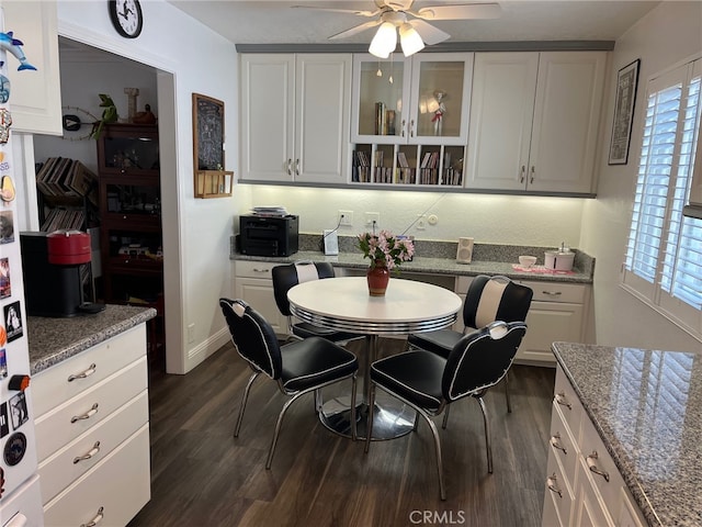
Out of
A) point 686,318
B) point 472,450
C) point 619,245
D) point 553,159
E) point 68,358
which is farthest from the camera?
point 553,159

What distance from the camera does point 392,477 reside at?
2.40m

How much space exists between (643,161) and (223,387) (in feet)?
9.86

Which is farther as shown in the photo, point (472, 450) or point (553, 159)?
point (553, 159)

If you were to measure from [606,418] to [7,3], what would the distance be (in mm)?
2167

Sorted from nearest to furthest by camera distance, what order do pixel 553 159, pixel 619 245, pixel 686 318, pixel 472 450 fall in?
pixel 686 318 → pixel 472 450 → pixel 619 245 → pixel 553 159

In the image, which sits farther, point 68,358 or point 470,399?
point 470,399

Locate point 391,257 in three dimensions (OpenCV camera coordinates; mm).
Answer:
(224, -34, 2744)

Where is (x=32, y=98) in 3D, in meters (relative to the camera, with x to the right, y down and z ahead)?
(-1.12, -0.58, 1.72)

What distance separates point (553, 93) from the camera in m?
3.73

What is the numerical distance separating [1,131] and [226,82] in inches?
119

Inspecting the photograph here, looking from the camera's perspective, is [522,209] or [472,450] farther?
[522,209]

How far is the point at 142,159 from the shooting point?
3.98 m

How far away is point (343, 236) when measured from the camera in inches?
176

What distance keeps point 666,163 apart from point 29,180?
9.84 feet

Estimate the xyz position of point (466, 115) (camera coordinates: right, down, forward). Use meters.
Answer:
(0.92, -1.17, 3.88)

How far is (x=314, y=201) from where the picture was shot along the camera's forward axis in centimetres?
452

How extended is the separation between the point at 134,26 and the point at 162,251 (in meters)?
1.54

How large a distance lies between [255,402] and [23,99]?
83.7 inches

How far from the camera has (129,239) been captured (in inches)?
160

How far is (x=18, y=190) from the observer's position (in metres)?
2.00

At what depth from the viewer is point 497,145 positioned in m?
3.88

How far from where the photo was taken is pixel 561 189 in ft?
12.6
